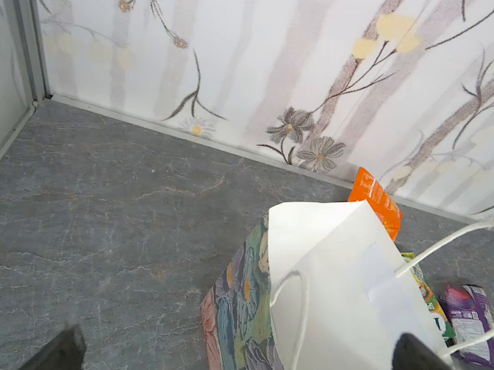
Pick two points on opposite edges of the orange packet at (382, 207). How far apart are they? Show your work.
Physical span: about 13.5 cm
Opposite edges: (354, 182), (400, 223)
Span in pixels = sqrt((400 - 354)^2 + (223 - 182)^2) = 62 px
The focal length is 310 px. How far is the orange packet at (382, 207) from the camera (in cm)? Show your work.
Distance = focal length * physical span / span in pixels = 310 * 13.5 / 62 = 67.5 cm
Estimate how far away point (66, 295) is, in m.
0.409
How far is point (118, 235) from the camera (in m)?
0.479
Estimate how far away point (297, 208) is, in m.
0.273
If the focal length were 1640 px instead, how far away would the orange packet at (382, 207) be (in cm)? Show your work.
Distance = focal length * physical span / span in pixels = 1640 * 13.5 / 62 = 357.1 cm
